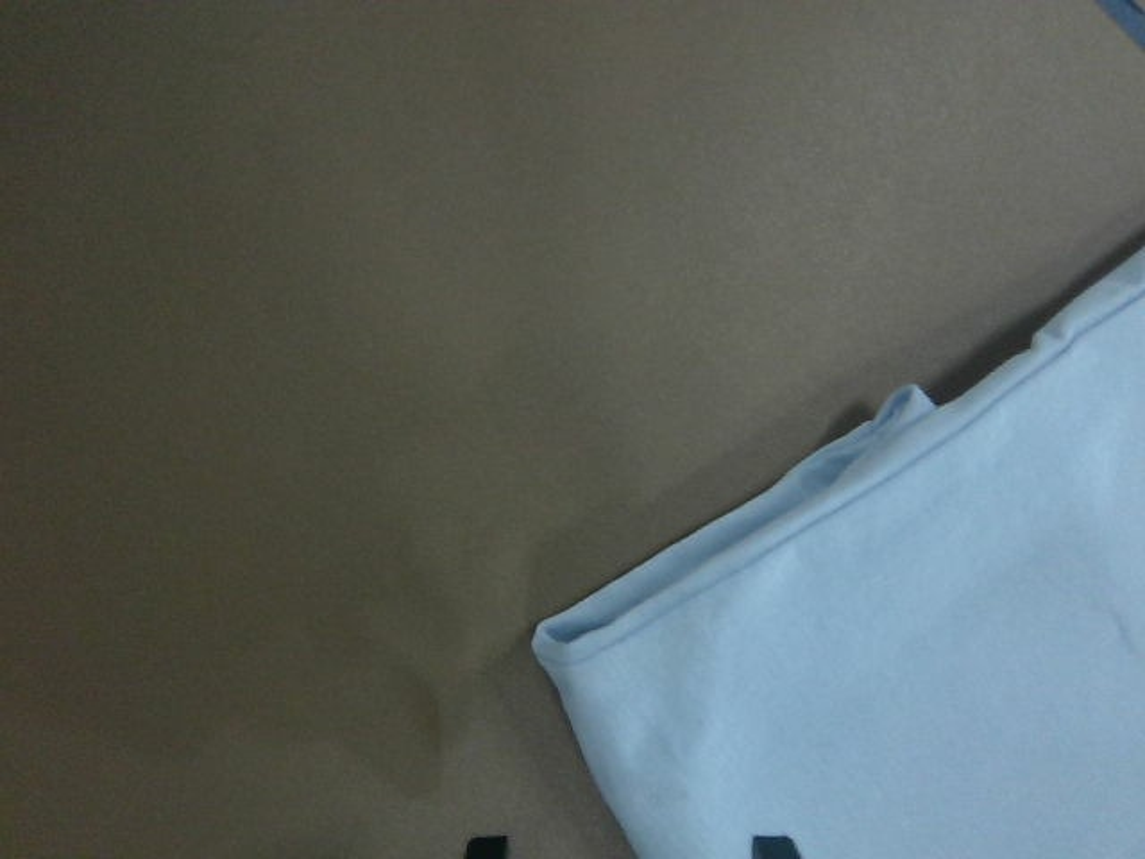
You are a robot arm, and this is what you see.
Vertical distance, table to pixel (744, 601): 0.0 inches
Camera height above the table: 7.0 inches
